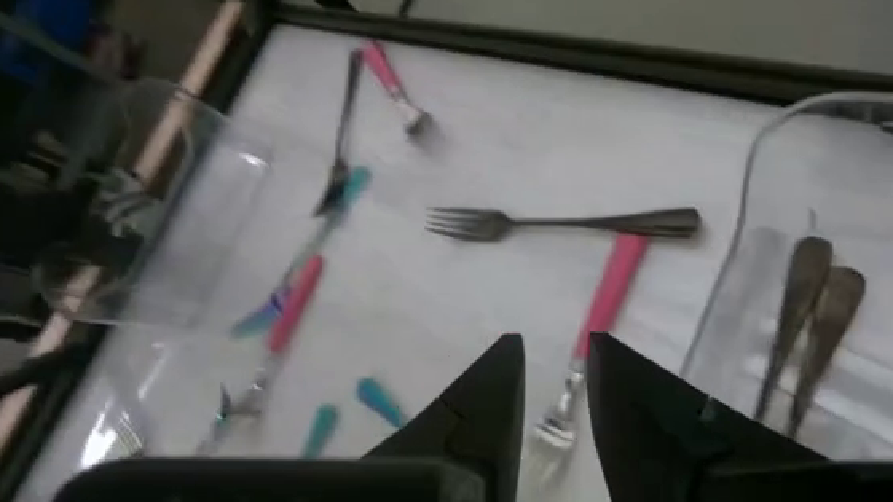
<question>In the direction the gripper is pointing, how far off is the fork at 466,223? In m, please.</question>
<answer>0.297 metres</answer>
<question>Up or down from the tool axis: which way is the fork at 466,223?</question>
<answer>down</answer>
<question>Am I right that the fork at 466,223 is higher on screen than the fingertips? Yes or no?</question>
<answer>yes</answer>
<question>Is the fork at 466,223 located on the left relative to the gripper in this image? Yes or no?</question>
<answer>yes</answer>
